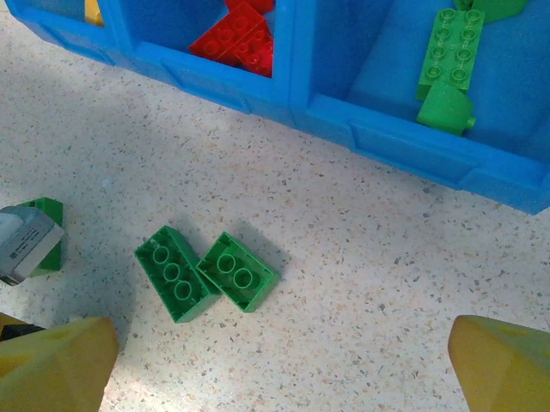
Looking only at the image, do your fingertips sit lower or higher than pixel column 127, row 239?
The fingertips are lower in the image.
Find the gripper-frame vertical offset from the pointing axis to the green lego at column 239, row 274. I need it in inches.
It's 2.6 inches down.
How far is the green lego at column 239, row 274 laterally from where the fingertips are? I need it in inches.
About 1.0 inches left, I think.
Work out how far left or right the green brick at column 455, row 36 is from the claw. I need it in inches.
4.8 inches right, approximately.
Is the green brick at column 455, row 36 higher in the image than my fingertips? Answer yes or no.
Yes.
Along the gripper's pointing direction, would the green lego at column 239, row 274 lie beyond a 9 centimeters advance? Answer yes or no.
Yes
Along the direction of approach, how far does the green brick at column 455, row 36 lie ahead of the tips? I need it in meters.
Something like 0.192 meters.
